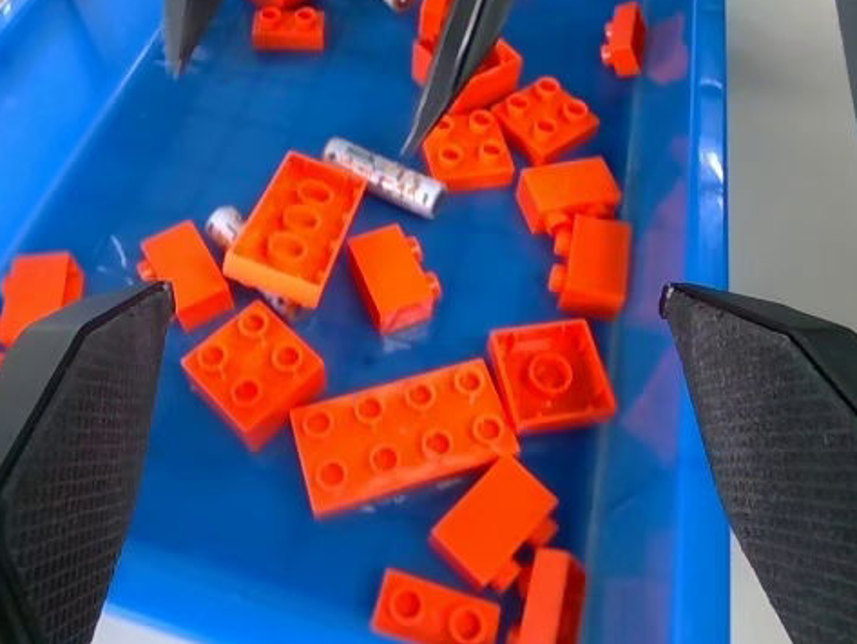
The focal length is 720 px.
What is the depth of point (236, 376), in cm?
20.2
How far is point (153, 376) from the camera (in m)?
0.095
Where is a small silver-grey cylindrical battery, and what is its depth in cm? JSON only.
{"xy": [386, 178], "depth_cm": 25.3}
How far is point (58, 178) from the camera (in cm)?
26.1
